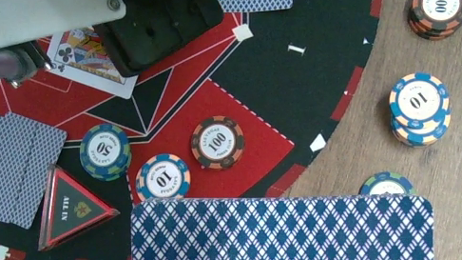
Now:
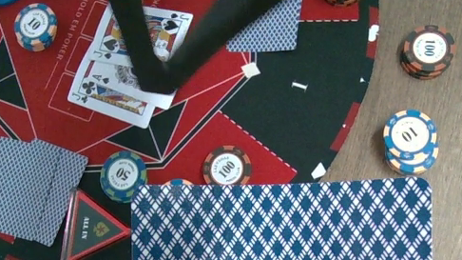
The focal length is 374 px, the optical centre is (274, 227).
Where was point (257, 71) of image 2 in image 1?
[249, 34]
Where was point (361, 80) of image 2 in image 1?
[365, 42]
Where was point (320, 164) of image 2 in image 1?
[320, 135]
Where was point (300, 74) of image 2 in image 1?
[297, 36]
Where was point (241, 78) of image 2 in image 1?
[232, 42]
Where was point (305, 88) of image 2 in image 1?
[303, 51]
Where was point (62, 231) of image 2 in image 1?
[40, 212]
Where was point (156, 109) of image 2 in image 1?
[139, 77]
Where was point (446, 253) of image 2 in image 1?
[457, 232]
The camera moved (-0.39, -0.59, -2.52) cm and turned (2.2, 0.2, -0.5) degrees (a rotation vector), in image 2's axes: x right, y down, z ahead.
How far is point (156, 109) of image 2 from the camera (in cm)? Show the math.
Same point in image 1: (139, 77)
Lens distortion: small
With the camera's turn undone = (139, 77) rotated by (-2.2, -0.2, 0.5) degrees = (141, 92)
Disparity in y = 92 − 109 = -17 px
Pixels from centre = 92 − 227 = -135 px
Depth = (focal length × move down − pixels from centre × move ahead) / disparity = (374 × (-0.59) − (-135) × (-2.52)) / (-17) = (-220.66 − 340.2) / (-17) = -560.86 / (-17) = 33.0 cm
